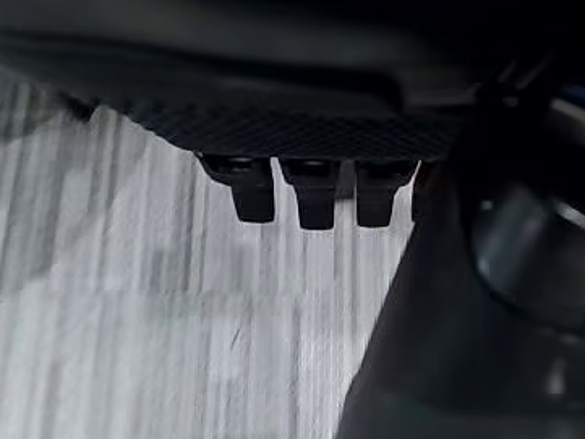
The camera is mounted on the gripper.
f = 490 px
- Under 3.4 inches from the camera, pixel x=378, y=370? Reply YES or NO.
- YES
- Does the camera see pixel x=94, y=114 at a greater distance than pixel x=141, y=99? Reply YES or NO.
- YES
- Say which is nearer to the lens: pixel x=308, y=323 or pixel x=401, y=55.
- Pixel x=401, y=55
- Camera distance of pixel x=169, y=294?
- Approx. 25.7 inches
